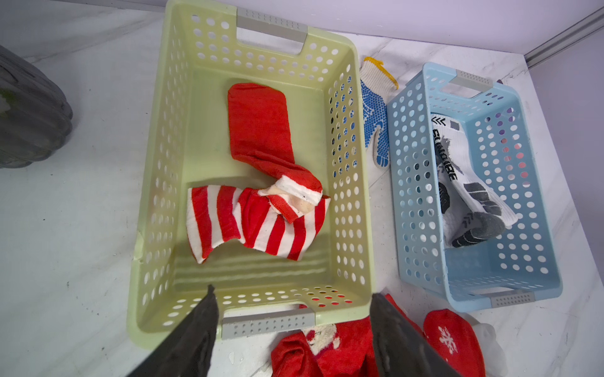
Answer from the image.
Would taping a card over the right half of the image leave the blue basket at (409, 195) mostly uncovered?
no
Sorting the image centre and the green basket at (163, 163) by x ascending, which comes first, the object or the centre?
the object
